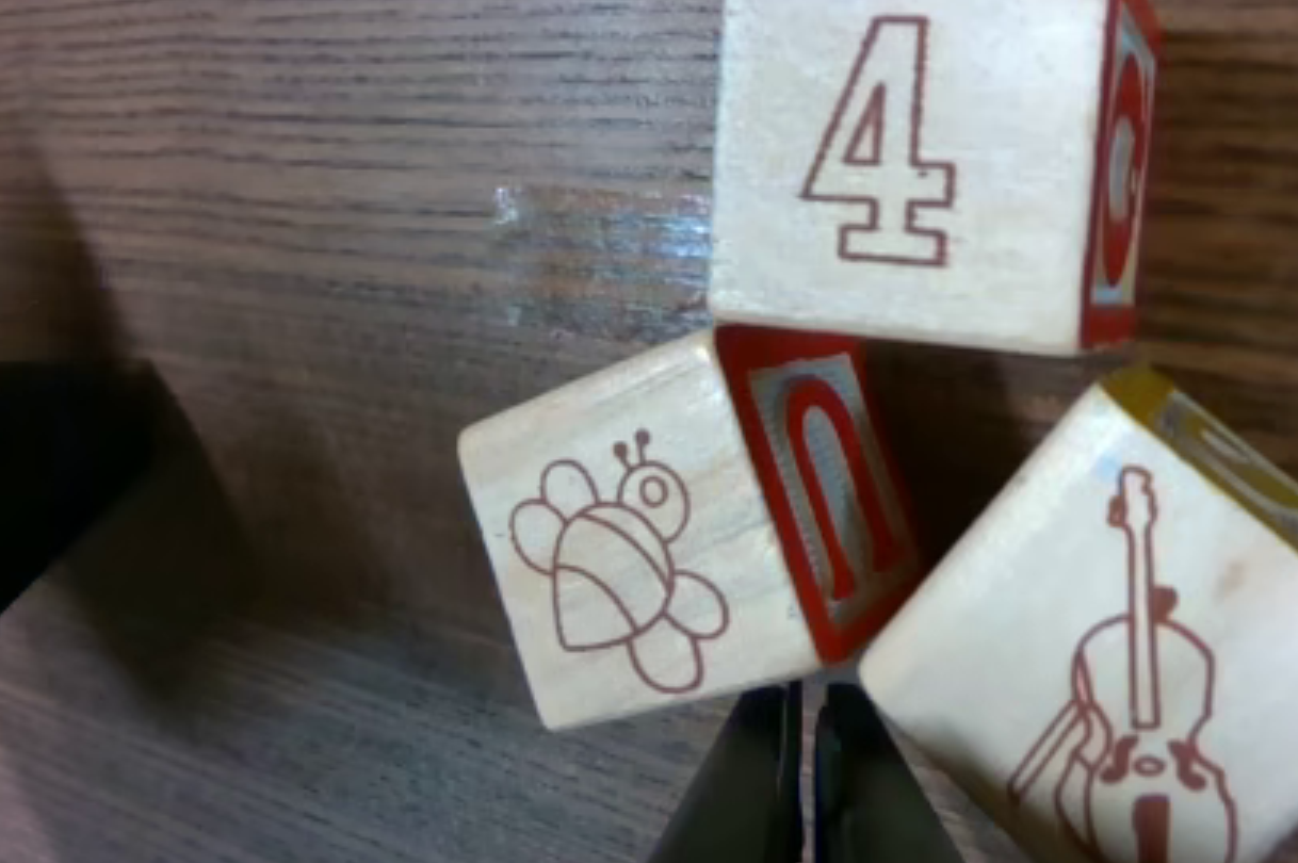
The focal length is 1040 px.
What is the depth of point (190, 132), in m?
0.155
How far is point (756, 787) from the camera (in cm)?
7.2
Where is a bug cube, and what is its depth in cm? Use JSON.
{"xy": [682, 487], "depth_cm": 8.7}
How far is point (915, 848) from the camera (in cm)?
6.4
